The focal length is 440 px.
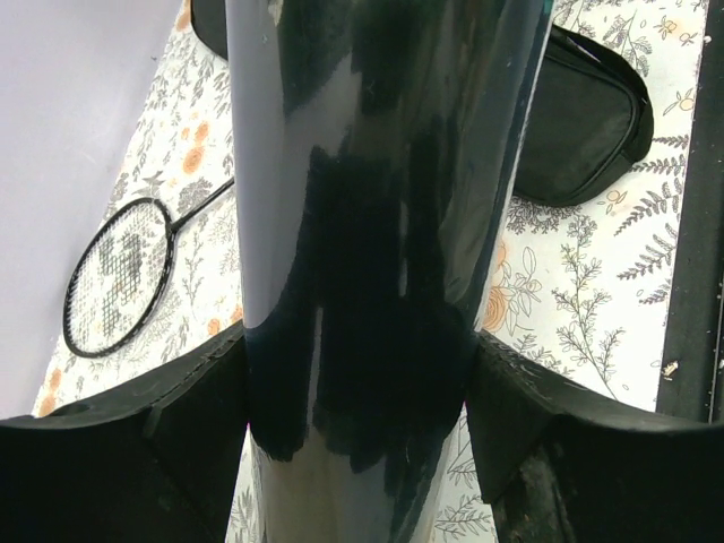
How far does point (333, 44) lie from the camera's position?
0.07 metres

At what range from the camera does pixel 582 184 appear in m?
0.28

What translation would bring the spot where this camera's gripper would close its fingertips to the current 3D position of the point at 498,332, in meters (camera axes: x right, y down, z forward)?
(0.095, 0.020, 0.157)

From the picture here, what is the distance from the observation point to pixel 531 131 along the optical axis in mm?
314

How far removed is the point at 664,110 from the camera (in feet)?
0.95

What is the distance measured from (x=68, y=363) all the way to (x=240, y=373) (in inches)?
23.42

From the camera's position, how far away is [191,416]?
94 millimetres

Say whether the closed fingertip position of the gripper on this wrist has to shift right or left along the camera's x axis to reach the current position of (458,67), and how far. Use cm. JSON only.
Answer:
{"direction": "right", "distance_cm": 1.7}

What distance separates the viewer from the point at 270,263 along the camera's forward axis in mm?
91

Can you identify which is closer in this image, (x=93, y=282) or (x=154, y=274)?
(x=154, y=274)

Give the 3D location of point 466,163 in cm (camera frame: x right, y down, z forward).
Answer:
(1.8, -2.0, 7.8)

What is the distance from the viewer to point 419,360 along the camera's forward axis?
9.8 cm

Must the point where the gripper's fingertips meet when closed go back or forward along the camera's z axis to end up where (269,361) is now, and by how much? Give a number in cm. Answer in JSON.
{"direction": "back", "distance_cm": 4.6}

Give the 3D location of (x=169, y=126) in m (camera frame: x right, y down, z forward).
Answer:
(-0.277, -0.213, 0.624)

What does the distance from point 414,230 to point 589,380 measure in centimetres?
24.0

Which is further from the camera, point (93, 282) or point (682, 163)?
point (93, 282)

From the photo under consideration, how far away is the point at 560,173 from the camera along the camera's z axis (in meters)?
0.29

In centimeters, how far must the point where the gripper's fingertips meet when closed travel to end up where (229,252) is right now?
36.2

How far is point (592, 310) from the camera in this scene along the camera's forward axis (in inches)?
10.99

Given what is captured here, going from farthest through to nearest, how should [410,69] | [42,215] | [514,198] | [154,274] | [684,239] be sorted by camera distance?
[42,215] → [154,274] → [514,198] → [684,239] → [410,69]

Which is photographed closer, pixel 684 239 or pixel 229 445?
pixel 229 445

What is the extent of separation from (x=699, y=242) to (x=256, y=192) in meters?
0.28

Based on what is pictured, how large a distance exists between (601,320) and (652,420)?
22.6 cm

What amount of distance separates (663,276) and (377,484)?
0.24 m

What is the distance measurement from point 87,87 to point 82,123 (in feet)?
0.18

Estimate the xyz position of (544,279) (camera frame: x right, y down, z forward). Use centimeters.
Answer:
(12.3, 0.3, 29.9)

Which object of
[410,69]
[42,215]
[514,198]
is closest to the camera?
[410,69]
